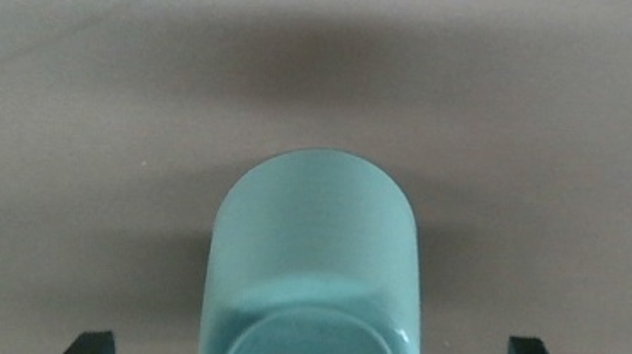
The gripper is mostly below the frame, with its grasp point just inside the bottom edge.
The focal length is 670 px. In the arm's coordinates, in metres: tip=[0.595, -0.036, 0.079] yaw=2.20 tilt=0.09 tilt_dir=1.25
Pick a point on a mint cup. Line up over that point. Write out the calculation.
Mint cup: pixel (310, 334)
Going straight down, the gripper lands at: (318, 352)
Gap right in the picture ≈ -0.002 m
Gap up in the picture ≈ 0.008 m
Picture right, in the arm's axes = (cos(yaw), sin(yaw)) = (cos(2.20), sin(2.20)) = (-0.589, 0.808)
Picture up, in the arm's axes = (-sin(yaw), cos(yaw)) = (-0.808, -0.589)
Move = gap right × picture right + gap up × picture up = -0.002 × (-0.589, 0.808) + 0.008 × (-0.808, -0.589) = (-0.005, -0.006) m
Target = tip + move = (0.595, -0.036) + (-0.005, -0.006) = (0.590, -0.042) m
Length of the move = √((-0.005)² + (-0.006)²) = 0.008 m
Already lined up (within 0.02 m)? 0.008 < 0.02, so yes
